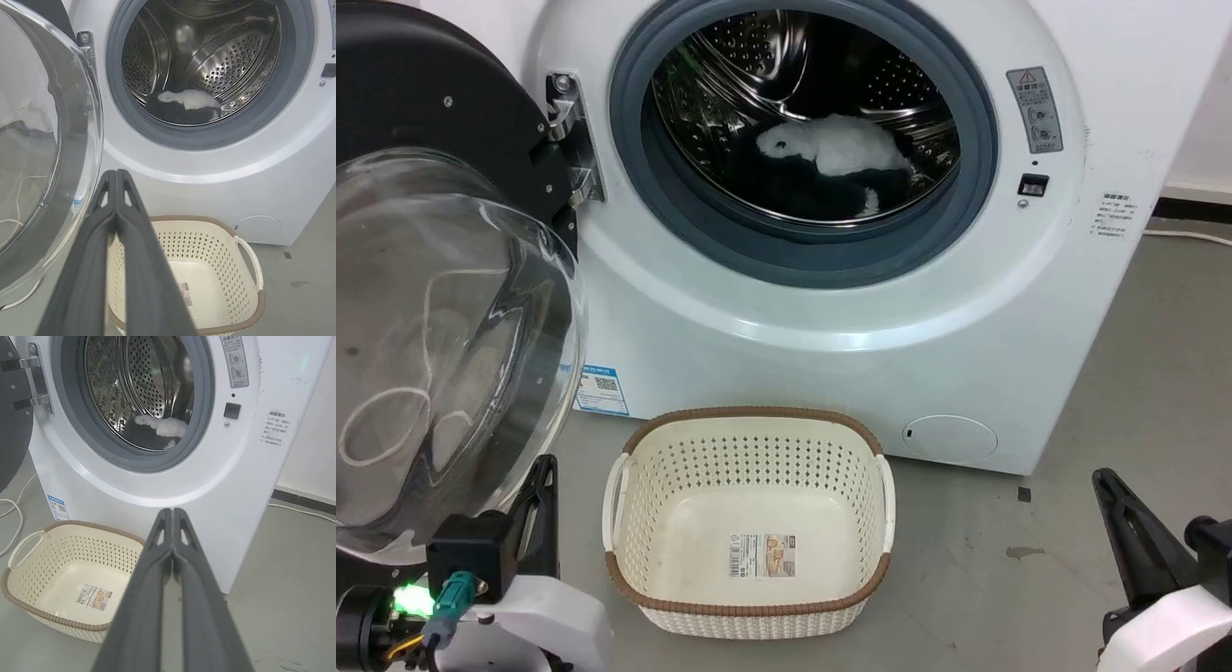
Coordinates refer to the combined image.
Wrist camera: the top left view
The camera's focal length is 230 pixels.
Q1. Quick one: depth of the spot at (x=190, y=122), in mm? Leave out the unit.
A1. 588

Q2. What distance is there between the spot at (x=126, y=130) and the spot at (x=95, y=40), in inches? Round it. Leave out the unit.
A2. 7

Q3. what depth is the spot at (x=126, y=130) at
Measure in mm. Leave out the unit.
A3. 486

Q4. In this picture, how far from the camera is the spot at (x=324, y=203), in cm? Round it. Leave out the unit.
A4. 87

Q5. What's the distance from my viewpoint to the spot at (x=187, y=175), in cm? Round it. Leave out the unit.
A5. 55

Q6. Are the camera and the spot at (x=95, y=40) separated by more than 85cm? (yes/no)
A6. No

